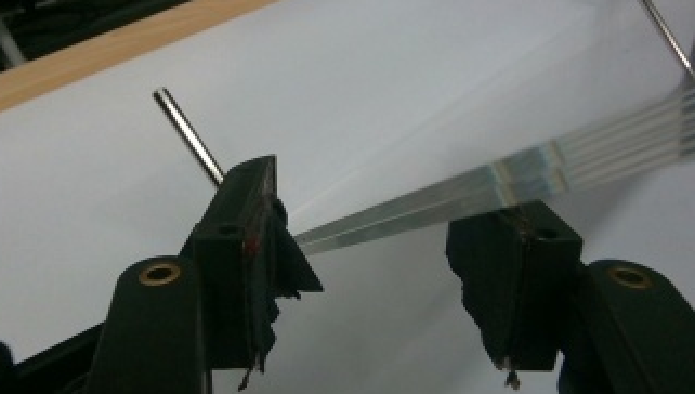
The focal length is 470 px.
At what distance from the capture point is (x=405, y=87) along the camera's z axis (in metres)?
0.259

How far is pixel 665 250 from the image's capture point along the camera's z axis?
0.601 feet

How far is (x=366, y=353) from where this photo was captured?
15.5cm

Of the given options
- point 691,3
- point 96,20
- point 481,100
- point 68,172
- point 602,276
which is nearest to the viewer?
point 602,276

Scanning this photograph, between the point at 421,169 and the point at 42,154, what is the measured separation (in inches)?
7.26

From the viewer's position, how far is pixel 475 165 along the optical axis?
0.215 meters

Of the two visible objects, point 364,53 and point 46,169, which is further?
point 364,53

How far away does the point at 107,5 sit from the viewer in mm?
1873

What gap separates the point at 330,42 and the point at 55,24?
1.936 m

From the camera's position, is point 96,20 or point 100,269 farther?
point 96,20

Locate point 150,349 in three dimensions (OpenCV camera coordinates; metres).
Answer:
(-0.024, 0.019, 0.057)

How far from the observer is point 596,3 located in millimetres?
328

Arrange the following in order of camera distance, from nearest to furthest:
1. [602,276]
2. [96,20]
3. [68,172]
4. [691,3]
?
[602,276]
[68,172]
[691,3]
[96,20]

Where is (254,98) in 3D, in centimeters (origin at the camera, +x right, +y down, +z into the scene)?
(-5.1, -5.4, 25.4)

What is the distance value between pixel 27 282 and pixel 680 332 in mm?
199

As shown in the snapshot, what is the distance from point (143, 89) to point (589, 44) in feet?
0.877

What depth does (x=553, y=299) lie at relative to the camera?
2.97 inches

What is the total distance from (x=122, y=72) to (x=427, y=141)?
7.36 inches

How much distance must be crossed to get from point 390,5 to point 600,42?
0.447 ft

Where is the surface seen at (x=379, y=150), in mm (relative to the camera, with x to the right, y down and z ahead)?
(15, -22, 223)

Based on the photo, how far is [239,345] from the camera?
75 mm

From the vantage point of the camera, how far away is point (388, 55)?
0.284 m

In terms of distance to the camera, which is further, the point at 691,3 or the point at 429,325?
the point at 691,3
